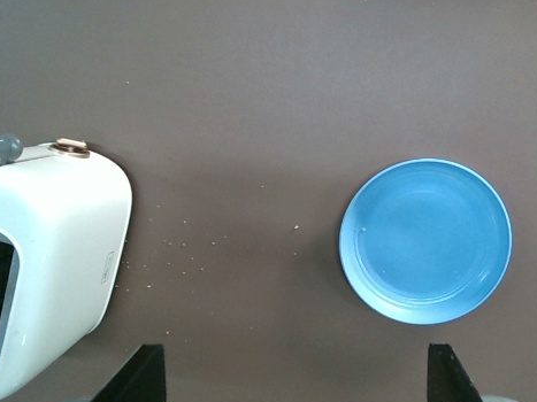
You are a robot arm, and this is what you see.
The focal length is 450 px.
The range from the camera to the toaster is 37.3 centimetres.
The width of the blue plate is 19.9 centimetres.
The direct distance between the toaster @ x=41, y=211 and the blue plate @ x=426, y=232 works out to 39.5 centimetres.
